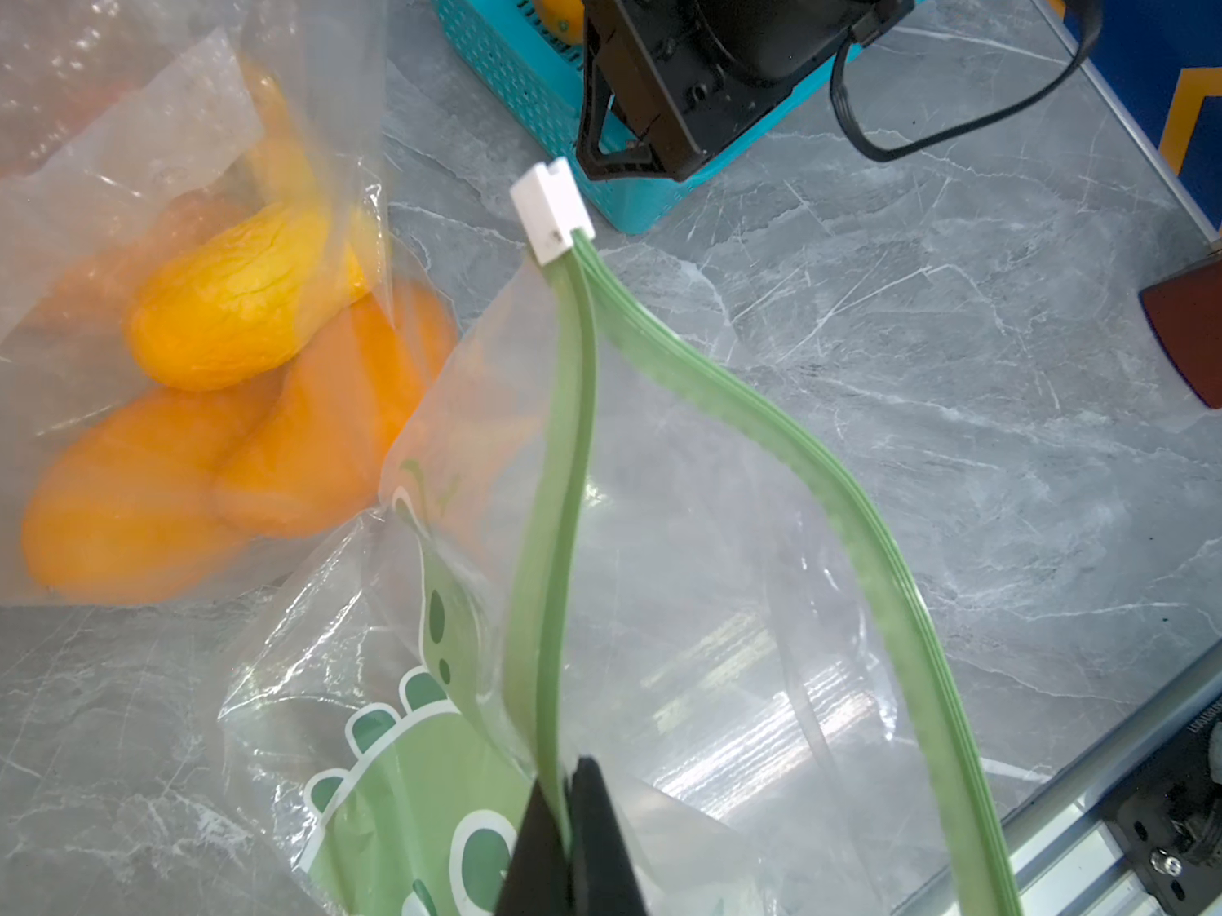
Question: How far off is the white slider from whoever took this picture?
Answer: 4.4 inches

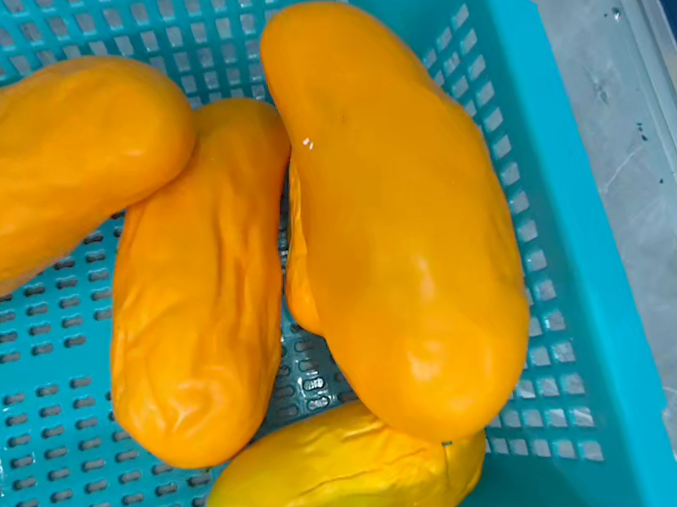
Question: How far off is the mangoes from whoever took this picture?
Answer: 8.3 inches

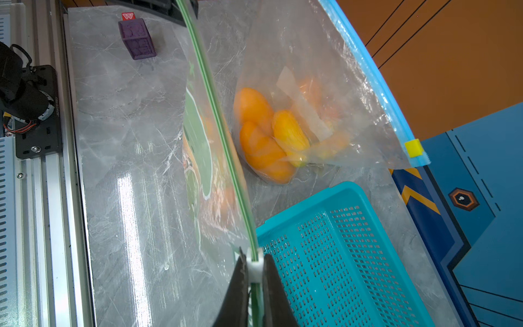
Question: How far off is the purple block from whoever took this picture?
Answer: 16.5 inches

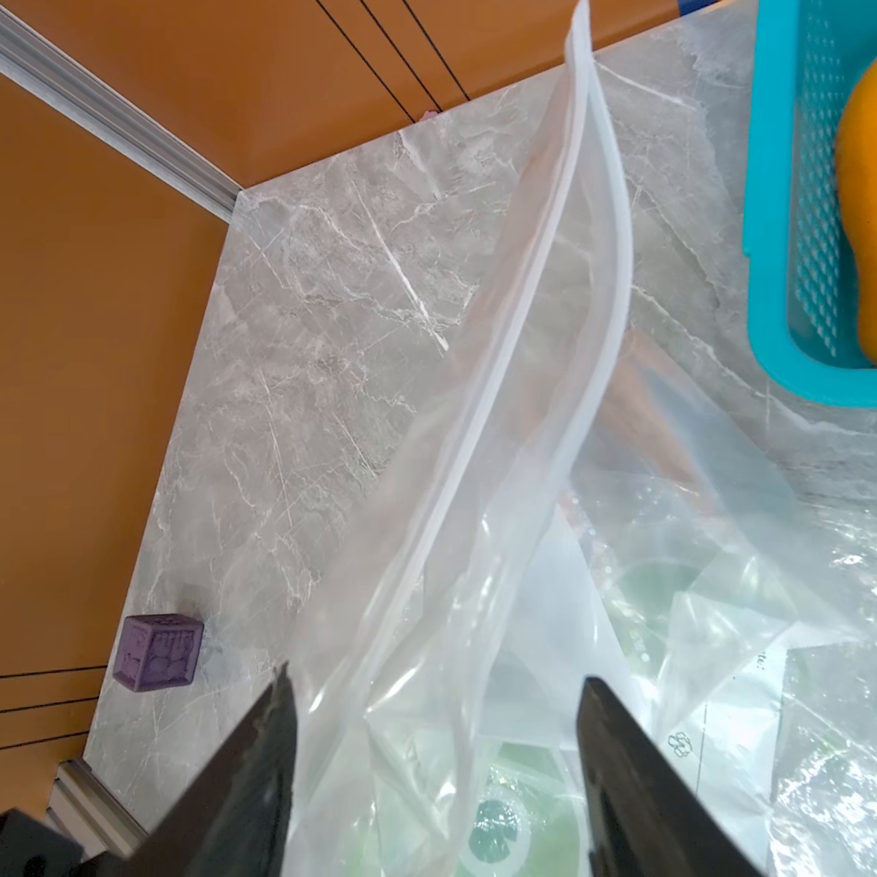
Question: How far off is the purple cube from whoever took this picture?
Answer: 19.0 inches

